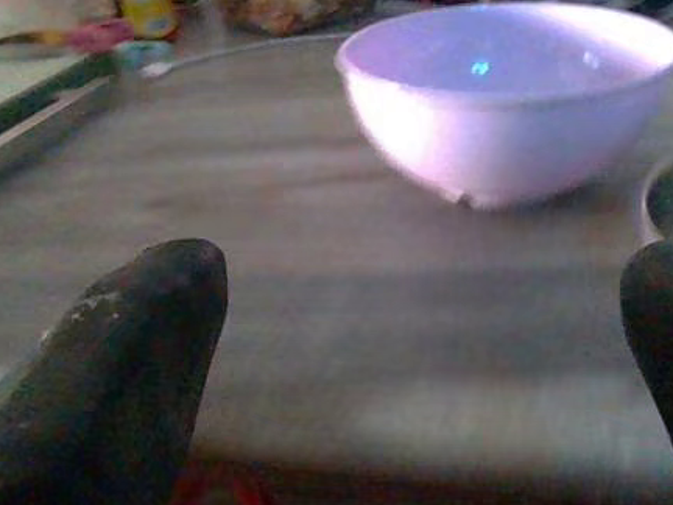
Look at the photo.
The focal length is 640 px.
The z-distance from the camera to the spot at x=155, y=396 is 7.5 cm.
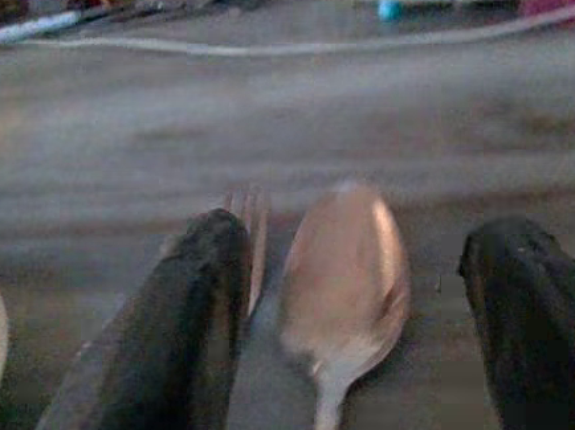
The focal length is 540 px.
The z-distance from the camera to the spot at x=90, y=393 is 5.9 cm.
